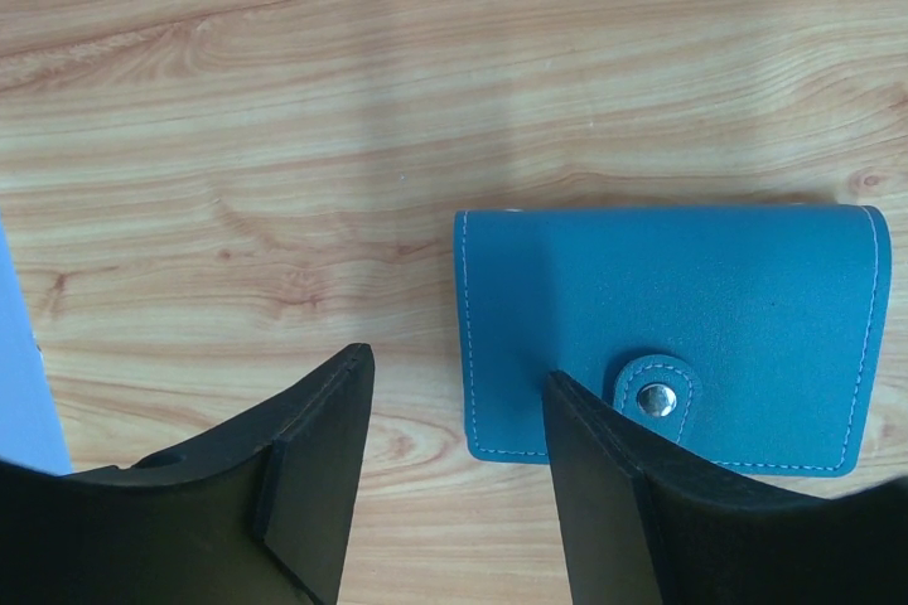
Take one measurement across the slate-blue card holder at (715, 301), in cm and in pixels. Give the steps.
Actual span: about 10.2 cm
Edges: (460, 340), (880, 340)
Span in pixels = 880 - 460 = 420 px
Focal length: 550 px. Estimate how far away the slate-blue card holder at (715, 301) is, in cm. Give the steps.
Depth = focal length * actual span / span in pixels = 550 * 10.2 / 420 = 13.4 cm
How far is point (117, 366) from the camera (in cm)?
19.8
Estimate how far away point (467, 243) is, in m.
0.139
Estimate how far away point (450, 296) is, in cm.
16.9
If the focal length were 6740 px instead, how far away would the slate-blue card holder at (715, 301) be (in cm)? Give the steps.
Depth = focal length * actual span / span in pixels = 6740 * 10.2 / 420 = 163.7 cm
